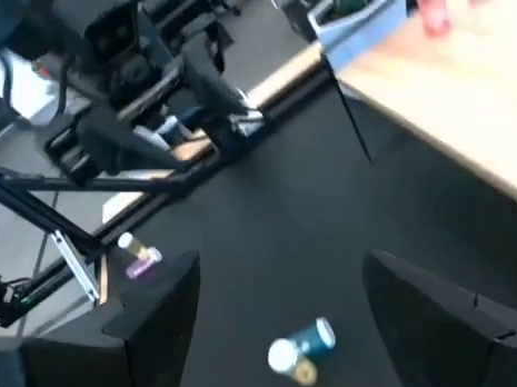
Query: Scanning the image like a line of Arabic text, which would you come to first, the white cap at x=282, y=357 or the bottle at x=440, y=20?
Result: the bottle
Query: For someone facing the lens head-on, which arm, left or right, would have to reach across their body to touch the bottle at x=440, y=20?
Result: right
